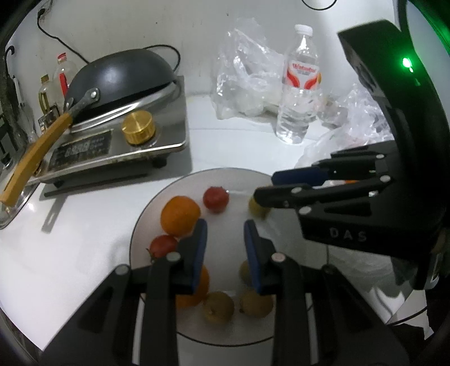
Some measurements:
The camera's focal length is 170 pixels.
Prompt: To push the induction cooker away from the tomato at (215, 199), which side of the induction cooker does my hand go on, right or left, from the camera's view?
Response: Right

Prompt: Which side of the induction cooker, right or left, should a spoon go if it must sit between the induction cooker and the tomato at (215, 199) in the picture?
Response: Right

Prompt: If the upturned black wok gets towed away from the middle of the image, which side goes first, right or left?
Response: Left

